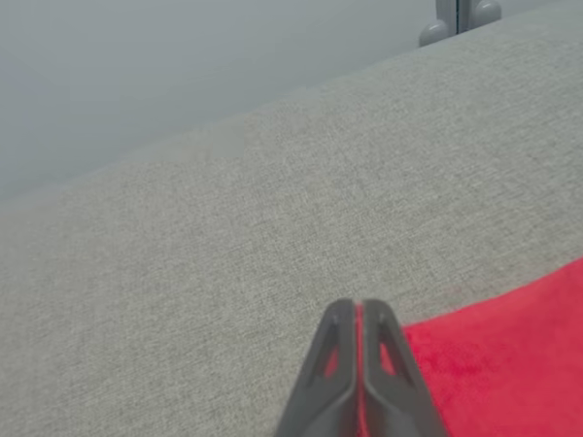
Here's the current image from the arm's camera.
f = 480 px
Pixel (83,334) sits 192 millimetres from the camera.
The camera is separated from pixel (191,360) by 166 millimetres.
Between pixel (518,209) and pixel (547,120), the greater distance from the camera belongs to pixel (547,120).
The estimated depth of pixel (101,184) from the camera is 283 millimetres.
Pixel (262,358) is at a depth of 157 millimetres.
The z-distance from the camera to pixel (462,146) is 207 millimetres.
